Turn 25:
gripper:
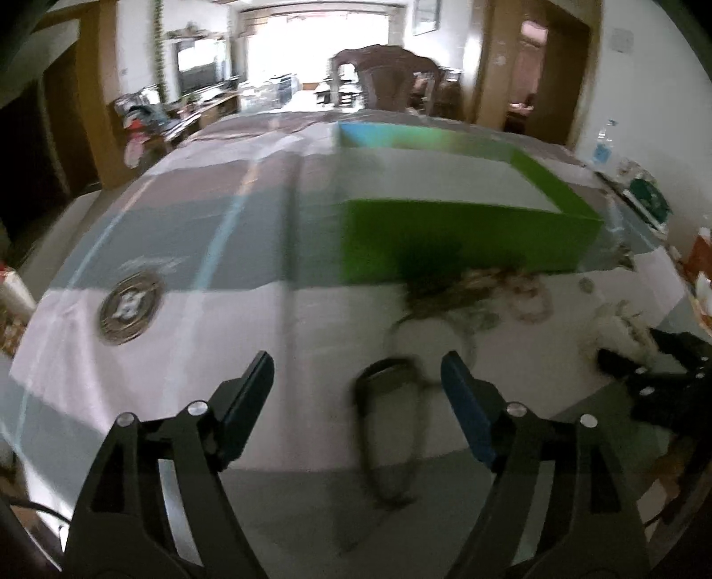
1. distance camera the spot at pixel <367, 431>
Somewhere near 138mm.
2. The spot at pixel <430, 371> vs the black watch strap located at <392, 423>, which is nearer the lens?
Going with the black watch strap located at <392, 423>.
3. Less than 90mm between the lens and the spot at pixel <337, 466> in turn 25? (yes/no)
No.
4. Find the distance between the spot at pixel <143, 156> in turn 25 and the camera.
Close to 1991mm.
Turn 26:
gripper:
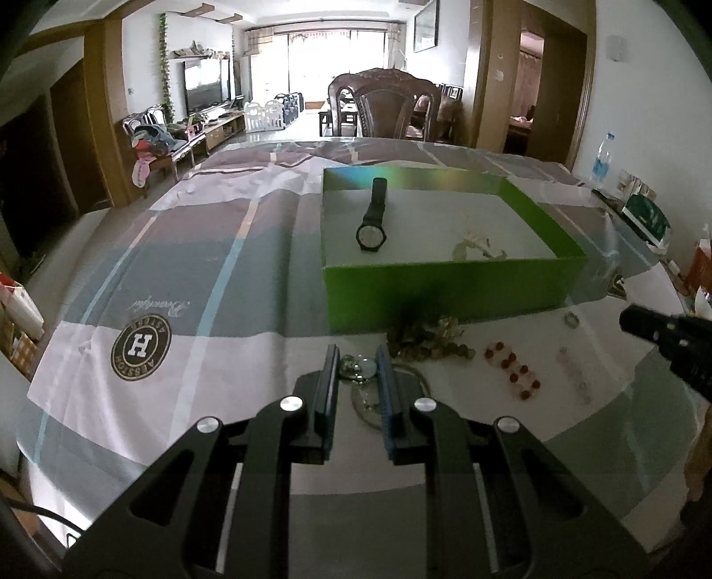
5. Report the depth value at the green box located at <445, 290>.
Somewhere near 212mm.
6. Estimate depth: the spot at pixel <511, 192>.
Close to 343mm.
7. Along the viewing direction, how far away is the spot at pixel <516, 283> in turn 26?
It's about 218mm away.
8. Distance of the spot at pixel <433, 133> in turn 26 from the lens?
The depth is 987mm.
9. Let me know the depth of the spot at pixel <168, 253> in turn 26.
That's 315mm.
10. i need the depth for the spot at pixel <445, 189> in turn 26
Depth: 367mm.
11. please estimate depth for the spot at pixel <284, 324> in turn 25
183mm, roughly.
